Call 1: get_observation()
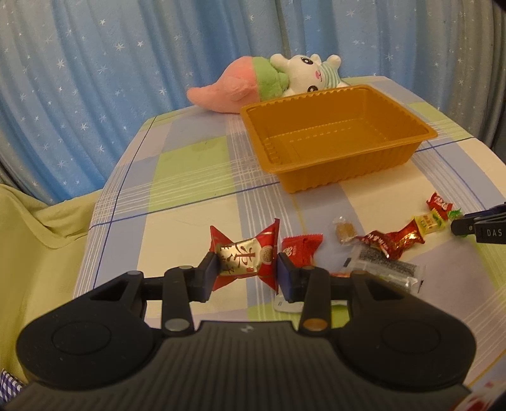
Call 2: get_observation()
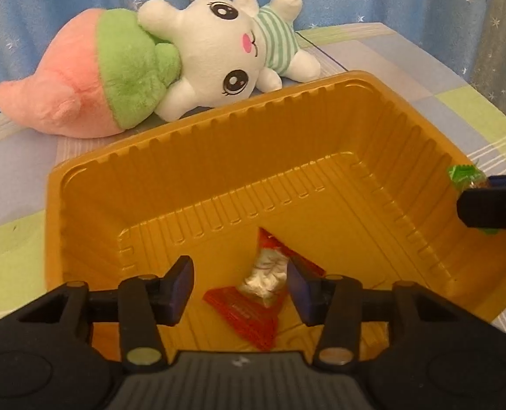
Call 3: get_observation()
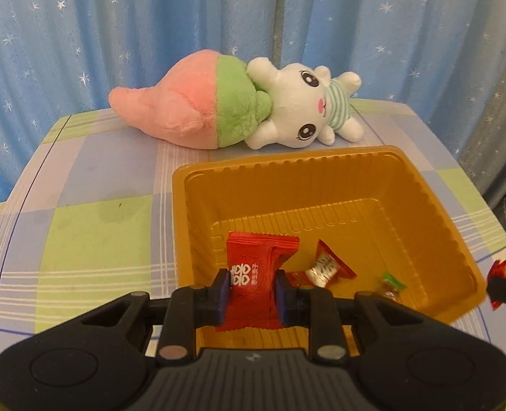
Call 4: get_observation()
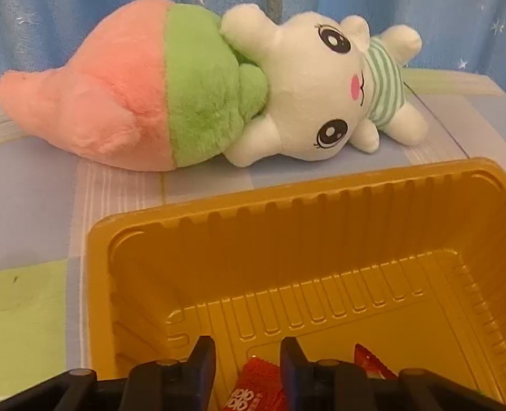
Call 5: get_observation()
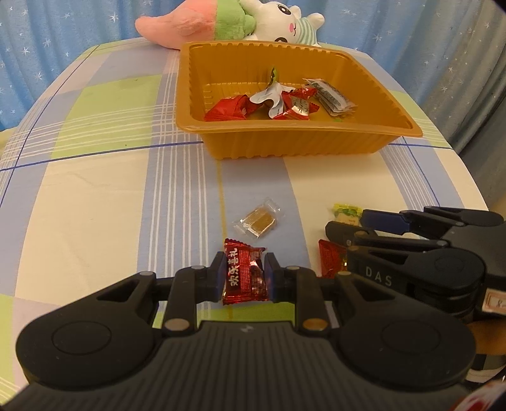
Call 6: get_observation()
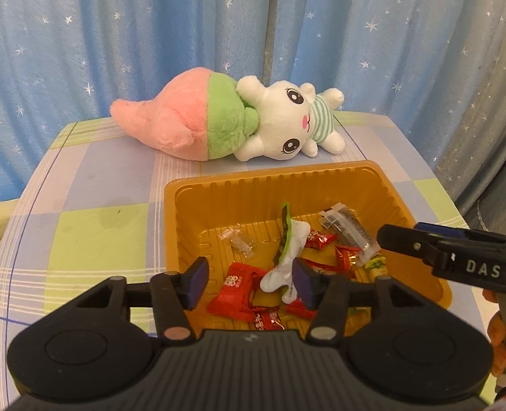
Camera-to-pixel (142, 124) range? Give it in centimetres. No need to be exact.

Approximately 34 centimetres.

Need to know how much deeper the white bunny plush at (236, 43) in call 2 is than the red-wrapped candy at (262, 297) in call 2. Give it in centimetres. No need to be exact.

Approximately 11 centimetres.

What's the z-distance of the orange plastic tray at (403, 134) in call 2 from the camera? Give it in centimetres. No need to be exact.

Approximately 23 centimetres.

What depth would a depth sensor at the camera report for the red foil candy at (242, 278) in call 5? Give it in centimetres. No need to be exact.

Approximately 15 centimetres.

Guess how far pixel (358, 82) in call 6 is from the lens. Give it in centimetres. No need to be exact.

Approximately 52 centimetres.

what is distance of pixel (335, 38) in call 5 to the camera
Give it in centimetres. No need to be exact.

Approximately 54 centimetres.

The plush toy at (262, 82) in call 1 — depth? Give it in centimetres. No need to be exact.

Approximately 45 centimetres.

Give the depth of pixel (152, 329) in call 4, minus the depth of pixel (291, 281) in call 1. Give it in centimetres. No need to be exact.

11 centimetres.

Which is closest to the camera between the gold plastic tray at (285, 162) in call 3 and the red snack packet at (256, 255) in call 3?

The red snack packet.

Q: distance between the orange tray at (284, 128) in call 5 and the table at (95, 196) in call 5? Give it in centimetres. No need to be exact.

Approximately 20 centimetres.

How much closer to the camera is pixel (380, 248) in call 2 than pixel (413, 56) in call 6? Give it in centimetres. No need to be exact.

29 centimetres.

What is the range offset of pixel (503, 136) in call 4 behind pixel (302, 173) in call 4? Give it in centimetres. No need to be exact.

Approximately 6 centimetres.

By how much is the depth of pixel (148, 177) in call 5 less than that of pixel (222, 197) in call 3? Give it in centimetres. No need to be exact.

6 centimetres.

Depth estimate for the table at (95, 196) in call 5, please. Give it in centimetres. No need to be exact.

Approximately 21 centimetres.

